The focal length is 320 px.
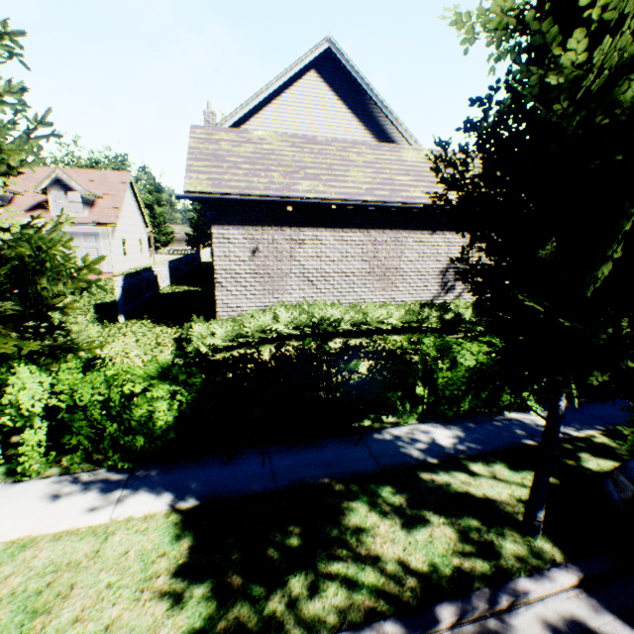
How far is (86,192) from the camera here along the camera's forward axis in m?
21.6

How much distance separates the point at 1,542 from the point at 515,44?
7.17 meters

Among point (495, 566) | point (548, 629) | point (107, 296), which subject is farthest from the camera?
point (107, 296)

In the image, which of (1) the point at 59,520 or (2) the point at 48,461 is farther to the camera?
(2) the point at 48,461

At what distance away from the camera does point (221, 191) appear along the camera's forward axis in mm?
7941

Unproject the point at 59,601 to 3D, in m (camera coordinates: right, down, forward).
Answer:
(-2.66, 2.95, 3.28)

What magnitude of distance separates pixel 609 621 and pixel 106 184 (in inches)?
1270

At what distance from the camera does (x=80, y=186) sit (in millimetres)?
21375

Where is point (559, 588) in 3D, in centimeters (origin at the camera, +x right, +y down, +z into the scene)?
(271, 304, 355)

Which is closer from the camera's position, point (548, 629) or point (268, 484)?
point (548, 629)

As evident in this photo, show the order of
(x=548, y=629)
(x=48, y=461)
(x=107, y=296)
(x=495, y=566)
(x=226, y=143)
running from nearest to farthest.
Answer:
(x=548, y=629) → (x=495, y=566) → (x=48, y=461) → (x=226, y=143) → (x=107, y=296)

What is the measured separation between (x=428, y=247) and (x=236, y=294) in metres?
6.09

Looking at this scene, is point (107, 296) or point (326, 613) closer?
point (326, 613)

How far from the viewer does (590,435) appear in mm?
6312

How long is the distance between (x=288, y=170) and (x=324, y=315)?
171 inches

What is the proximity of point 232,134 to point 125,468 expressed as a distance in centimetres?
956

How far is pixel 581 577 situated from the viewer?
3.62 metres

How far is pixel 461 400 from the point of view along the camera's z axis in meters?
6.59

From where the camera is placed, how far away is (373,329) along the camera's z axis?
966 cm

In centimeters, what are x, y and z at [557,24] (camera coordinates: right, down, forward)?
(228, -278, 301)

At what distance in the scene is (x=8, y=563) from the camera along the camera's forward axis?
12.0ft

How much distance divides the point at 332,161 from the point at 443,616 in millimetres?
10457

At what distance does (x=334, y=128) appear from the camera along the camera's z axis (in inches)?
614
